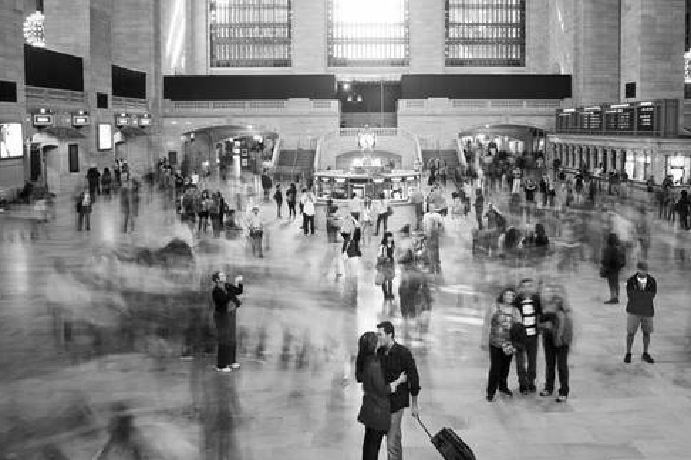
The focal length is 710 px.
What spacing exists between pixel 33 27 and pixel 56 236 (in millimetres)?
27378

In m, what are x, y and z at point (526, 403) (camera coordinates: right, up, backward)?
(1.62, -1.53, -6.37)

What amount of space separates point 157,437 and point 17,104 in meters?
18.7

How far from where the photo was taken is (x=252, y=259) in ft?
43.7

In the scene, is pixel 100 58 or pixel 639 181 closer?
pixel 639 181

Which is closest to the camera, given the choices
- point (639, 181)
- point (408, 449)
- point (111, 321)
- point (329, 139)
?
point (408, 449)

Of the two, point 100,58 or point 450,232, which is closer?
point 450,232

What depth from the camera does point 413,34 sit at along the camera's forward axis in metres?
43.8

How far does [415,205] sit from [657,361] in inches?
420

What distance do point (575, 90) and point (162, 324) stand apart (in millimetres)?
31801

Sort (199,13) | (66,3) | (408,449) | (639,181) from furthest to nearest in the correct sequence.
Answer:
(199,13)
(66,3)
(639,181)
(408,449)

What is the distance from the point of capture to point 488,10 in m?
43.7

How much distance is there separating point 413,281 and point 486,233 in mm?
5744

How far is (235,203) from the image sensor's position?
2186 cm

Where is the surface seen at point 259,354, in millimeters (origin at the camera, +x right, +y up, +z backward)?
(-909, -1318, -7852)

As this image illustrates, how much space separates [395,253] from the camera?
38.3ft

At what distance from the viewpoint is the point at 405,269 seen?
34.3 ft

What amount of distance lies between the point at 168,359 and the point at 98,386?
0.87m

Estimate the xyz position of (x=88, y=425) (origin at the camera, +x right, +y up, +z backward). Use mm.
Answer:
(-2080, -1576, -6100)

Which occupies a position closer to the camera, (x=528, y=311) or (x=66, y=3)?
(x=528, y=311)

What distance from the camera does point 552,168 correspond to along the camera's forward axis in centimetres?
3204

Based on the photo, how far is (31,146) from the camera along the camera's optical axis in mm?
23432

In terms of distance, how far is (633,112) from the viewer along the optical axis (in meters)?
25.2
